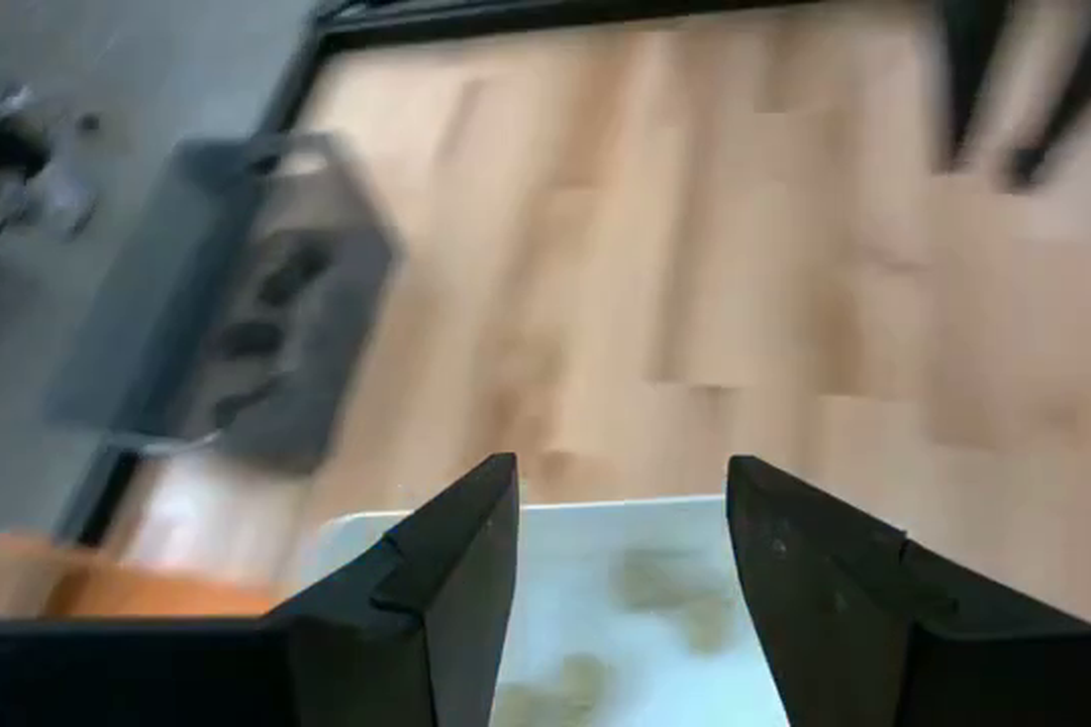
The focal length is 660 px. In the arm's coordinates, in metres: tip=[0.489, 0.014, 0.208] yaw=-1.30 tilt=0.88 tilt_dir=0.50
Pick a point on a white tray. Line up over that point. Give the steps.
White tray: pixel (673, 687)
Going straight down, the gripper lands at: (713, 631)
Offset right in the picture ≈ -0.019 m
Offset up in the picture ≈ -0.022 m
Picture right, in the arm's axes = (cos(yaw), sin(yaw)) = (cos(-1.30), sin(-1.30)) = (0.267, -0.964)
Picture up, in the arm's axes = (-sin(yaw), cos(yaw)) = (0.964, 0.267)
Move = offset right × picture right + offset up × picture up = -0.019 × (0.267, -0.964) + (-0.022) × (0.964, 0.267) = (-0.026, 0.012) m
Target = tip + move = (0.489, 0.014) + (-0.026, 0.012) = (0.463, 0.026) m
Distance to move = √((-0.026)² + 0.012²) = 0.029 m
Already lined up (within 0.02 m)? 0.029 ≥ 0.02, so no
